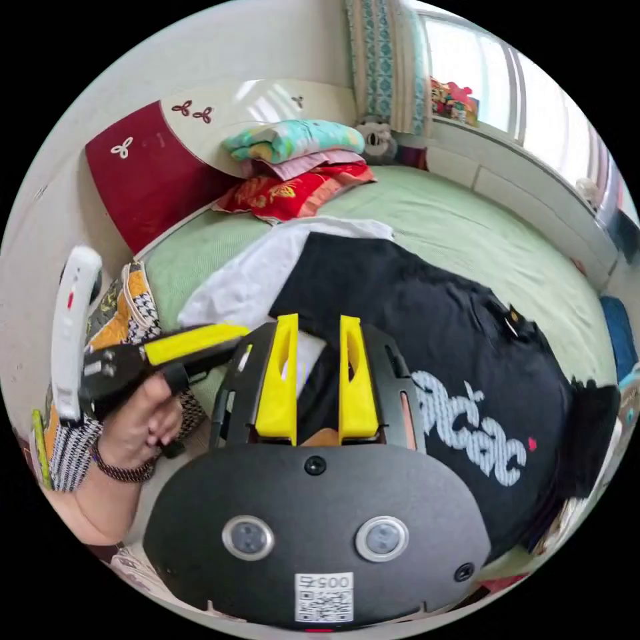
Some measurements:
Which is the far one, pixel [215, 172] or the black t-shirt located at [427, 320]?
Answer:
pixel [215, 172]
Compared with pixel [250, 283], is pixel [467, 390] farther from the camera? (yes/no)
Answer:
no
Estimate depth: pixel [471, 205]. Round it.
Answer:
about 0.60 m
Pixel [233, 459] — depth? Round it.
Answer:
about 0.04 m
Pixel [482, 389] is how far from the camera? Round it.
Answer:
about 0.21 m
